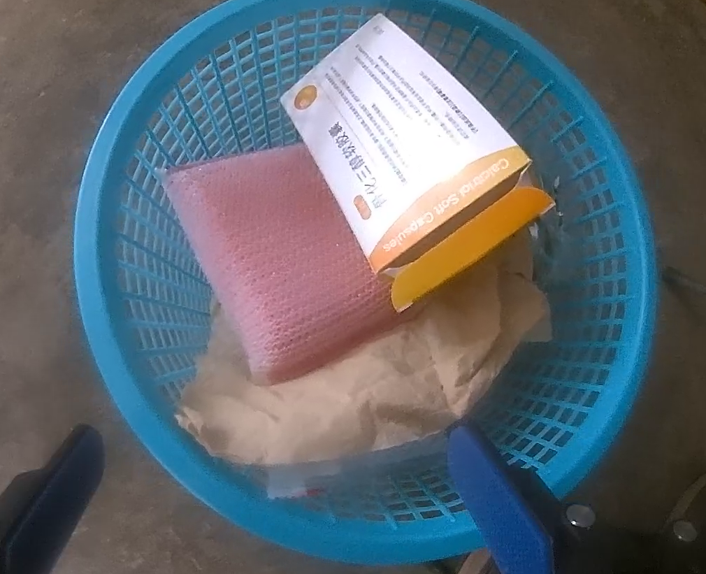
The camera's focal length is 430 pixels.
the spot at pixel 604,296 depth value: 188 mm.
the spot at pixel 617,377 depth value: 168 mm.
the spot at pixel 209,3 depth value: 391 mm.
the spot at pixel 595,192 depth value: 189 mm.
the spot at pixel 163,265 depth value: 182 mm.
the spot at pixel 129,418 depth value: 117 mm.
